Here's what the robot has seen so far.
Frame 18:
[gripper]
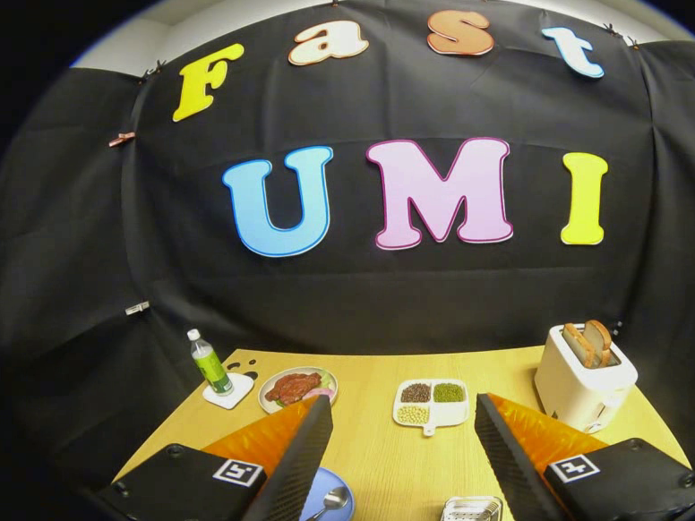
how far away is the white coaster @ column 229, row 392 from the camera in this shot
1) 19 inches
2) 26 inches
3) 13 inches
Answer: 2)
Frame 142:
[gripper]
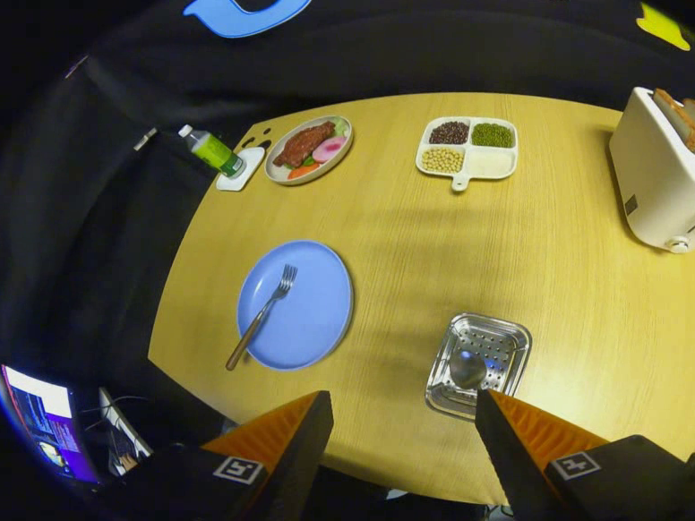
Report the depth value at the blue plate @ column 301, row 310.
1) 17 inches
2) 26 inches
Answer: 1)
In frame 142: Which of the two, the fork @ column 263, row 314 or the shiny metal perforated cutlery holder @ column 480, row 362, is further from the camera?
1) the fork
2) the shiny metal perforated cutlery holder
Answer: 1)
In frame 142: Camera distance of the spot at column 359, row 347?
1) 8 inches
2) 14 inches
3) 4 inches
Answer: 2)
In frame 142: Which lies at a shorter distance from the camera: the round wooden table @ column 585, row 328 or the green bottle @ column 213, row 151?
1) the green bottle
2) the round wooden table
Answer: 2)
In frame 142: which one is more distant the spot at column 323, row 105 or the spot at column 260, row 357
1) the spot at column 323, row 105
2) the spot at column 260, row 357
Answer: 1)
